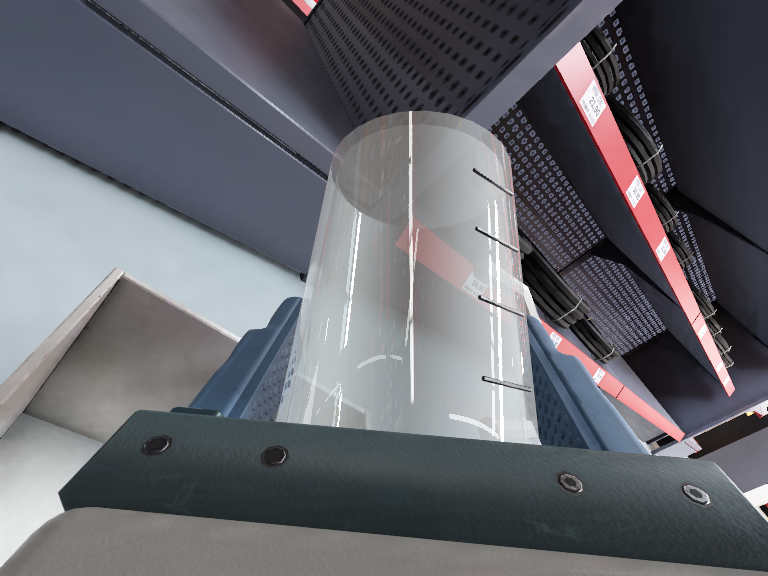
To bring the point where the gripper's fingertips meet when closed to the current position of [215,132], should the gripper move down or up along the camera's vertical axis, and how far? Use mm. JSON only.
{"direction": "up", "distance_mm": 168}

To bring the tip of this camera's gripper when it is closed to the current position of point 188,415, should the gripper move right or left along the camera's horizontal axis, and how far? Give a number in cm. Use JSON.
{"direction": "left", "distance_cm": 4.8}

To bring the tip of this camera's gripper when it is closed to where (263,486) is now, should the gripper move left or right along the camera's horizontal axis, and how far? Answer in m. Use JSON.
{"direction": "left", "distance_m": 0.029}

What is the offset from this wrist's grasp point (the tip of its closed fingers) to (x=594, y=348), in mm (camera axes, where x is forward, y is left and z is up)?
(831, -525, -138)

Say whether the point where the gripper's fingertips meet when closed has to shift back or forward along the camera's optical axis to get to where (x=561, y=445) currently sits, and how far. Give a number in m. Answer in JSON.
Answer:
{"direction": "back", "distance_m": 0.057}

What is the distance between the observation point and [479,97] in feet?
1.407

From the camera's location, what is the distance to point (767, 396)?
1.657 metres

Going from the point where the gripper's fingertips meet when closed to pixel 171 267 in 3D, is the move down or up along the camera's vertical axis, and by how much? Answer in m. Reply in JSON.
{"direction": "up", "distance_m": 0.037}

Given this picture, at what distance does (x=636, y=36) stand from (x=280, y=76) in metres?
0.779

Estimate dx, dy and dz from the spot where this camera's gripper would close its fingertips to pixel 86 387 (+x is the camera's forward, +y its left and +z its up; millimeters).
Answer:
(54, 175, -39)

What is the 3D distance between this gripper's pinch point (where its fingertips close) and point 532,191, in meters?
1.070

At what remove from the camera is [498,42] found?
0.454 meters

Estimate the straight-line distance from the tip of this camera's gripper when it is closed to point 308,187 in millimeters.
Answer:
327

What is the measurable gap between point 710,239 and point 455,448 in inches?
66.12

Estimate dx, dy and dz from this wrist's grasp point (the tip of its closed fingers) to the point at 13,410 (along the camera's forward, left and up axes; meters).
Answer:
(0.003, 0.168, -0.036)

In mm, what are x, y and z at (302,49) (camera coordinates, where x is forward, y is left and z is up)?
(754, 157, 461)

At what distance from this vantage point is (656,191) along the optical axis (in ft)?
2.605

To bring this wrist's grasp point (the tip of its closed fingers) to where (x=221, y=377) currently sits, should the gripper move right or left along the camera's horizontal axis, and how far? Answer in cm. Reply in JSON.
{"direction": "left", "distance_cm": 5.5}

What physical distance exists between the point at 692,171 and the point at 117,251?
1318 mm

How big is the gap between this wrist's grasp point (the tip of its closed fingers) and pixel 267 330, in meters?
0.058
